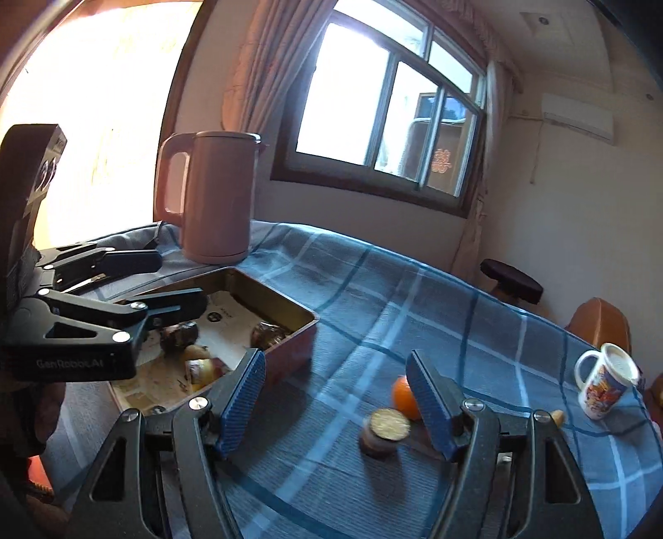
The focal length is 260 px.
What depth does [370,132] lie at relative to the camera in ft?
4.417

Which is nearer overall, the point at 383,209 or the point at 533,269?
the point at 383,209

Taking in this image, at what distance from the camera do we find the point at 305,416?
0.192 m

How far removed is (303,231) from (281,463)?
42.1 cm

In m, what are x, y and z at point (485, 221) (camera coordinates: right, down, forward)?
(1.526, -0.649, 2.182)

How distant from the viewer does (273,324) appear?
0.293 m

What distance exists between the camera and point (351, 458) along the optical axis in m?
0.164

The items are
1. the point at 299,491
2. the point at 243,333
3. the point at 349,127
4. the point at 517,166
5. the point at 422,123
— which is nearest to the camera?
the point at 299,491

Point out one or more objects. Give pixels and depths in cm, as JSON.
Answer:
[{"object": "orange", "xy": [404, 396], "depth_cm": 20.4}]

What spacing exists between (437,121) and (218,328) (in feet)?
6.451

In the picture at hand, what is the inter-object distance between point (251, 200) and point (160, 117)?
86.2 cm

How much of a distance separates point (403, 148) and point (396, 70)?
0.575m

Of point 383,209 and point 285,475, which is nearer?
point 285,475

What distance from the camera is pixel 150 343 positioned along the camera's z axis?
209 millimetres

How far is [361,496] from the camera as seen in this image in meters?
0.133

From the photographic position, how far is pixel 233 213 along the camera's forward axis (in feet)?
1.318

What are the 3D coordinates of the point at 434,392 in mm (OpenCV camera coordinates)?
(37, 40, 83)

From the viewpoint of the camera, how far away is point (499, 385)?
0.264 metres
